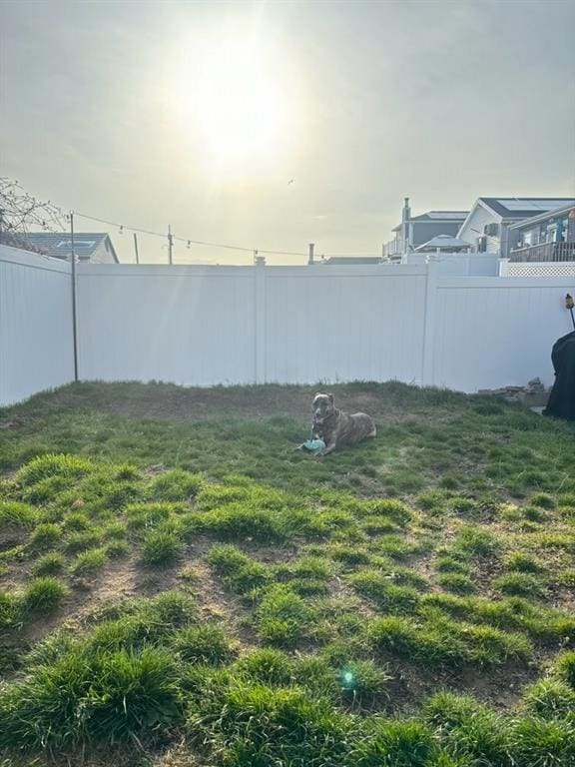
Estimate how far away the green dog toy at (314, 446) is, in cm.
506.6
